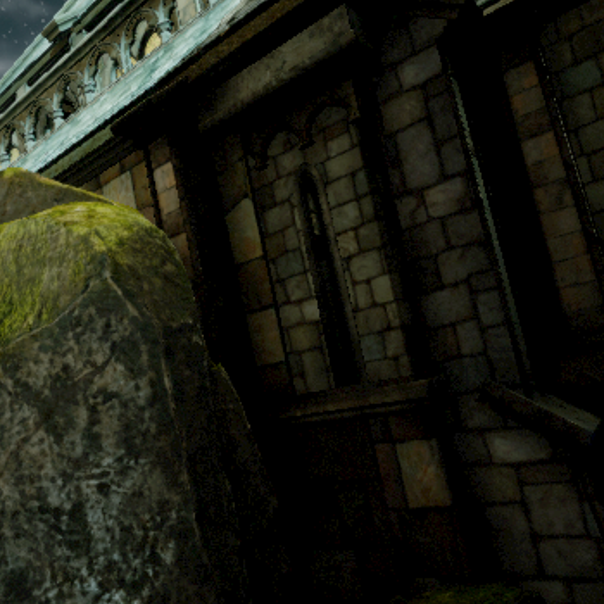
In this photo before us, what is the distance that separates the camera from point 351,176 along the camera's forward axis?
598 centimetres

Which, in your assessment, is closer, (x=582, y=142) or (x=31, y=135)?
(x=582, y=142)

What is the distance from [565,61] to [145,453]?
660 centimetres

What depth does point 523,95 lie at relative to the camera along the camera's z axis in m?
6.97

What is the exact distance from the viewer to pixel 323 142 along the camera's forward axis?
6133 mm

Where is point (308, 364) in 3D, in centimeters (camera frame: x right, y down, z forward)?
(3, 71, 620)

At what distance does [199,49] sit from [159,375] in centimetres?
486

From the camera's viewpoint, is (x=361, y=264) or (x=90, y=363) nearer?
(x=90, y=363)

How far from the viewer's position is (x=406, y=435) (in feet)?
18.2

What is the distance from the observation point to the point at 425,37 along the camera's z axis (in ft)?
19.6

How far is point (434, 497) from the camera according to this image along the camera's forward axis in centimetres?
539

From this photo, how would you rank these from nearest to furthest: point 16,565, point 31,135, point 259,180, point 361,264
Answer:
point 16,565
point 361,264
point 259,180
point 31,135

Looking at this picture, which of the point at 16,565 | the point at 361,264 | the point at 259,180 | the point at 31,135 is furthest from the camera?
the point at 31,135

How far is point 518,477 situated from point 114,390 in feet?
13.4

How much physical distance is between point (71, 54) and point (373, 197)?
23.0ft

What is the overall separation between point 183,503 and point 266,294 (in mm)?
3706

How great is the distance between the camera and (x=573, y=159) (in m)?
6.89

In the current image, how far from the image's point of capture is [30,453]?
9.12 feet

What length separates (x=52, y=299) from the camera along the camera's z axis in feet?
9.98

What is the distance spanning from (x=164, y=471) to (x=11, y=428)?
0.88m

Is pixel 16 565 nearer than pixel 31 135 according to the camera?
Yes

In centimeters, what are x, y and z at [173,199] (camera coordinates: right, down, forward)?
(-152, -118, 631)

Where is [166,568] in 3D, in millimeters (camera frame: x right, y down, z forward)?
(-731, 1430, 2813)
